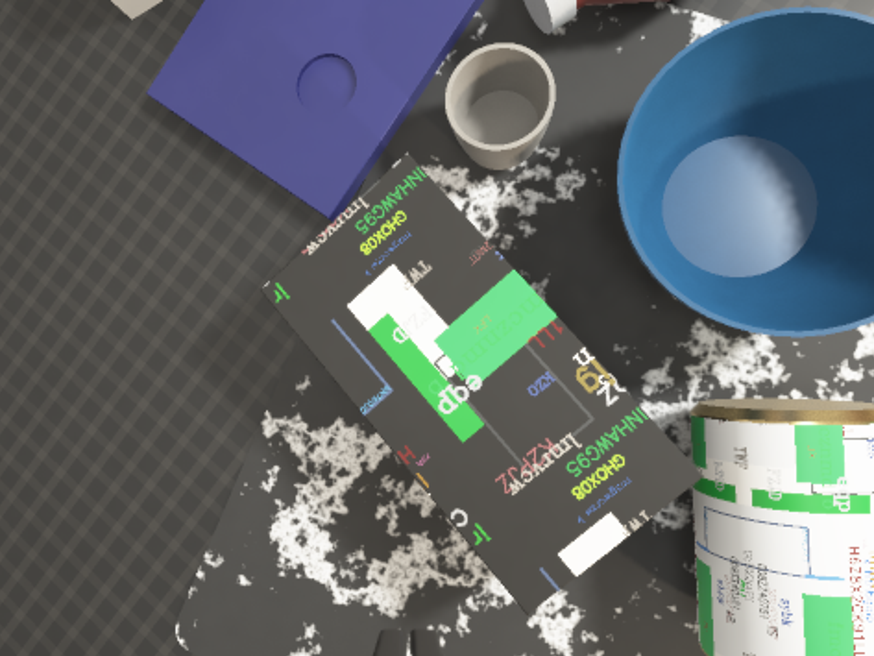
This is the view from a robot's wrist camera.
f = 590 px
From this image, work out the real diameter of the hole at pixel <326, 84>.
0.034 meters
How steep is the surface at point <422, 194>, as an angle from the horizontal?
0 degrees
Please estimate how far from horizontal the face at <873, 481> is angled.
22 degrees
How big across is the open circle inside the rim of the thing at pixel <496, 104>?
0.046 meters
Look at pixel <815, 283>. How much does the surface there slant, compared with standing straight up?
33 degrees
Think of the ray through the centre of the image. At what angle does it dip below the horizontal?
83 degrees
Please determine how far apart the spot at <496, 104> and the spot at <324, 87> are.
0.095 meters
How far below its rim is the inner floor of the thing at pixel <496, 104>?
0.037 meters
